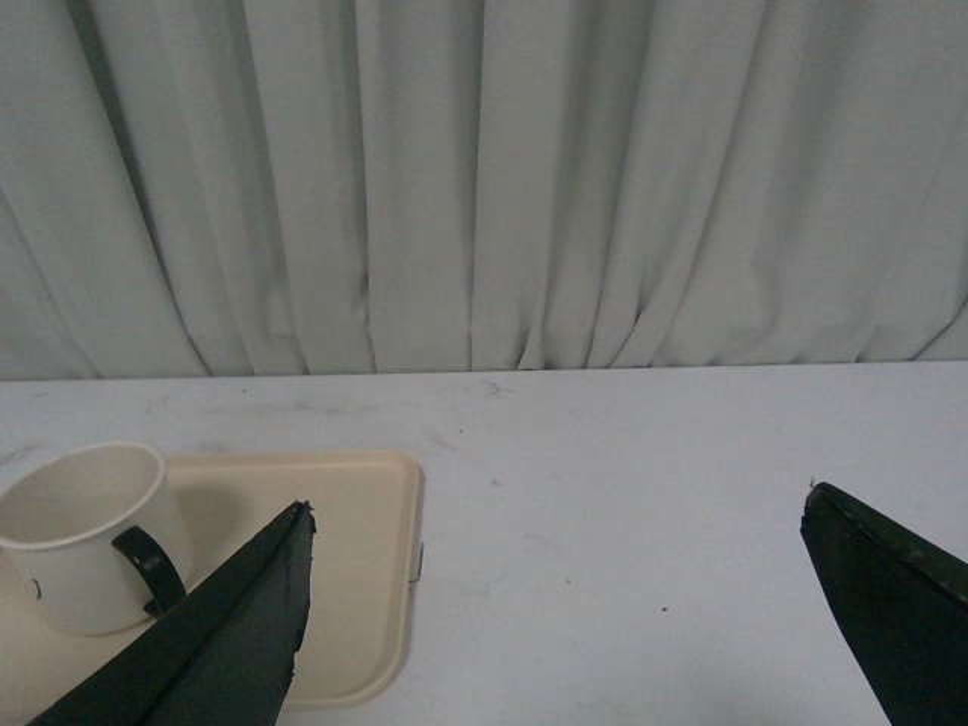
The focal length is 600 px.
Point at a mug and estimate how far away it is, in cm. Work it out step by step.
Pixel: (65, 507)
Edge pixels: (65, 453), (124, 629)
Span in the image = √((124 − 65)² + (629 − 453)²) = 186 px
Real span ≈ 11.9 cm
Distance = focal length × real span ÷ span in the image = 600 × 11.9 ÷ 186 = 38.4 cm
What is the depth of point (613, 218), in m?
0.534
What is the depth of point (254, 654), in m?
0.078
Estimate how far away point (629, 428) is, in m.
0.557
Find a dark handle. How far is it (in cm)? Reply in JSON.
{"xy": [139, 548], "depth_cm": 33.8}
